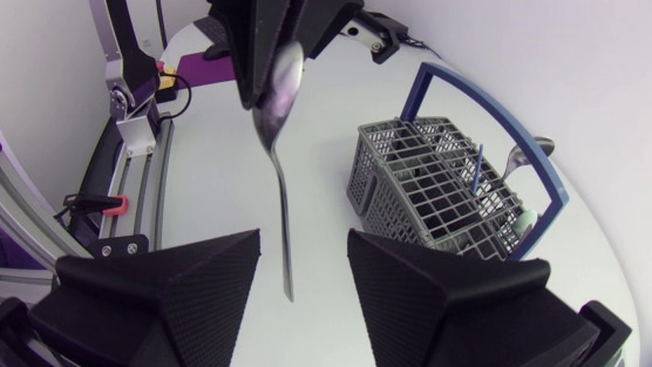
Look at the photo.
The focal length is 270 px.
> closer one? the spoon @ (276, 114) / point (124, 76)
the spoon @ (276, 114)
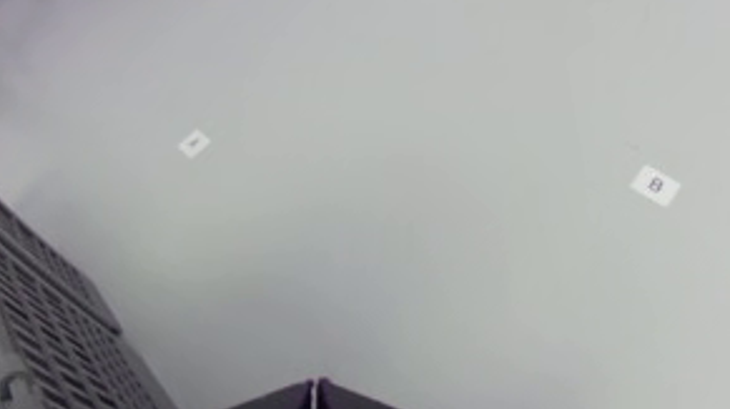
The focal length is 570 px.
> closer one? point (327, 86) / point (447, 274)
point (447, 274)
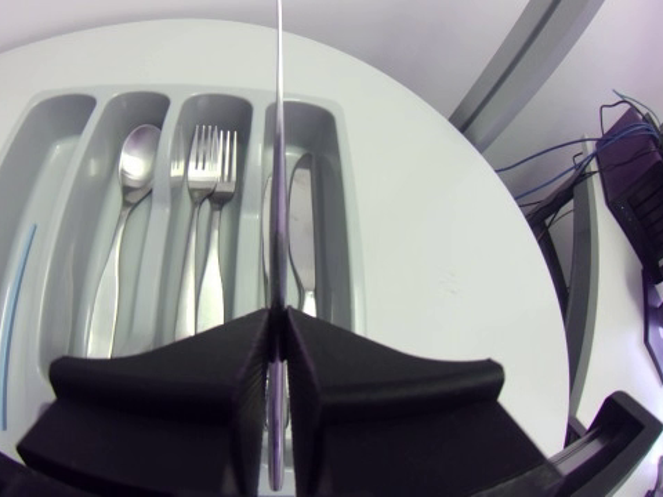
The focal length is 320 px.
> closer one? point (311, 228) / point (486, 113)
point (311, 228)
